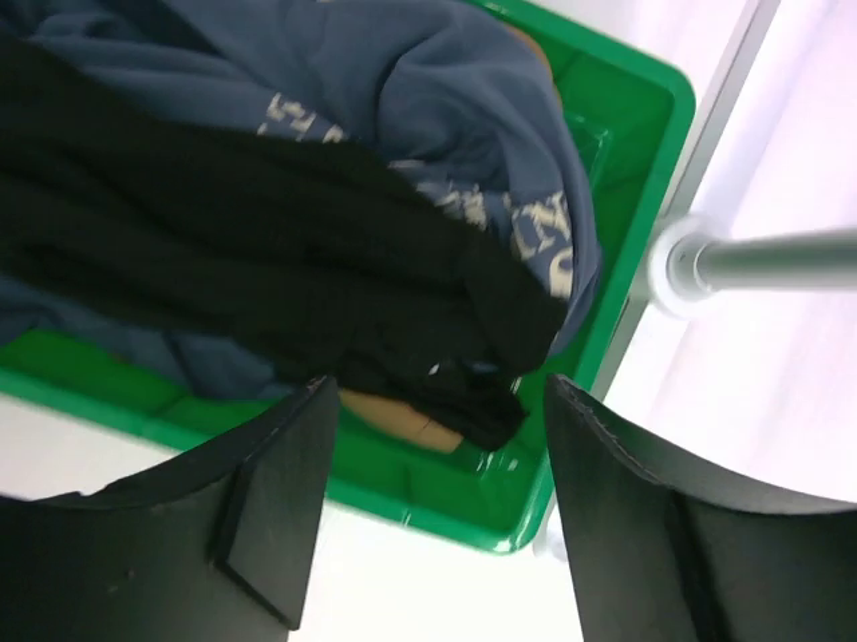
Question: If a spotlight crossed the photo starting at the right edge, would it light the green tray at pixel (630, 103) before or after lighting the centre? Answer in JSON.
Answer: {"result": "before"}

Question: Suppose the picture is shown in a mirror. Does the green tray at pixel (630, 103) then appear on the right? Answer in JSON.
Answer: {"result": "no"}

